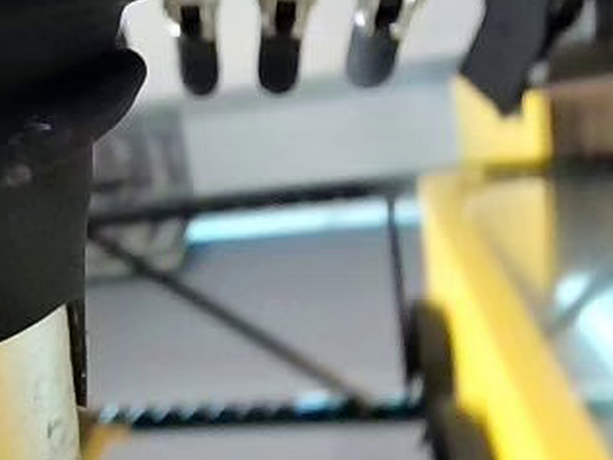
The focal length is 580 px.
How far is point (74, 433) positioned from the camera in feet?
0.260

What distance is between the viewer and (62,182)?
0.195ft

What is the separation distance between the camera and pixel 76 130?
0.180ft

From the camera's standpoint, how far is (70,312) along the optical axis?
7.1cm

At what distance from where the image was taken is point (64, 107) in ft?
0.175

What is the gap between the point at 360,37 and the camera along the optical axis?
17.0 cm

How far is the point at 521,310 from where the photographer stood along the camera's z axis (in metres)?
0.700

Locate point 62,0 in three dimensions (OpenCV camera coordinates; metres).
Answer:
(-0.022, -0.021, 0.049)

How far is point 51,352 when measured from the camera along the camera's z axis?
0.068 m

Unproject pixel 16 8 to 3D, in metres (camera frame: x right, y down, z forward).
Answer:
(-0.025, -0.019, 0.045)

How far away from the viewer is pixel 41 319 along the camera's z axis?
6.5 centimetres
